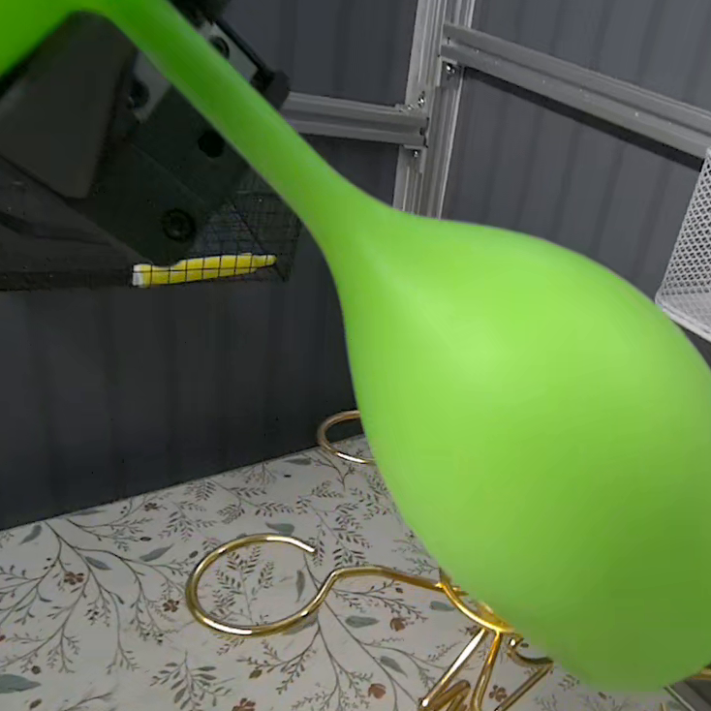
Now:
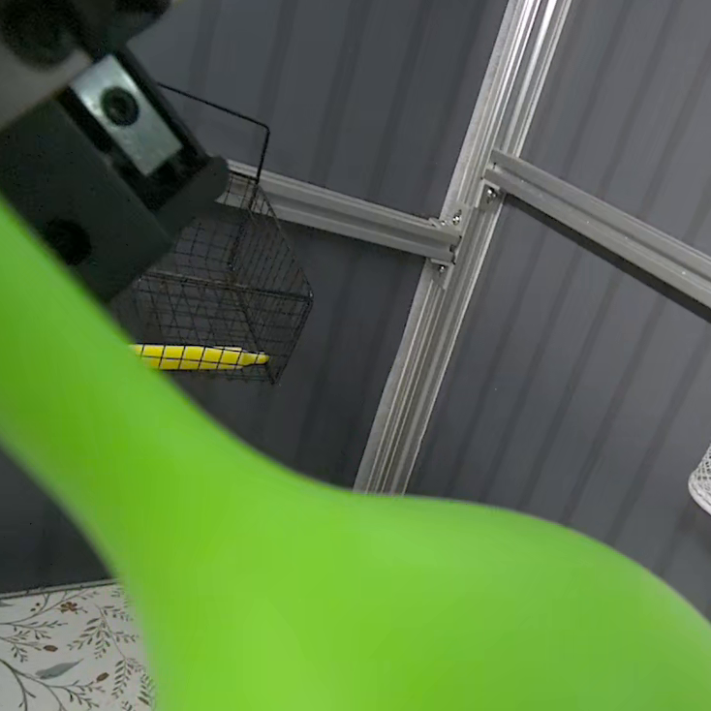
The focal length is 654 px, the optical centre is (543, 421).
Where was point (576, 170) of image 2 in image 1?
[526, 32]
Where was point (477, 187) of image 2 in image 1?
[435, 66]
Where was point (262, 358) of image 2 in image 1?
[270, 260]
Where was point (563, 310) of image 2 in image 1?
[533, 173]
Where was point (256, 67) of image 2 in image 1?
out of view
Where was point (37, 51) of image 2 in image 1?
moved
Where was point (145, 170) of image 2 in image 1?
moved
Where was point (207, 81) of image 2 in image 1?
hidden
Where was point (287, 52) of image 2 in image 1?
out of view
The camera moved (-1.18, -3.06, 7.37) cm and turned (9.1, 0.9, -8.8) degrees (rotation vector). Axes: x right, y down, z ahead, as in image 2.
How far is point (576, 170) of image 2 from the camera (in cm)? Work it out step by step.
Match in image 1: (526, 32)
Lens distortion: small, but non-square pixels can throw off triangulation
Depth by eye ≈ 65.1 cm
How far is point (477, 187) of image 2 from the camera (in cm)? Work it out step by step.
Match in image 1: (435, 66)
Lens distortion: small, but non-square pixels can throw off triangulation
Depth by eye ≈ 71.3 cm
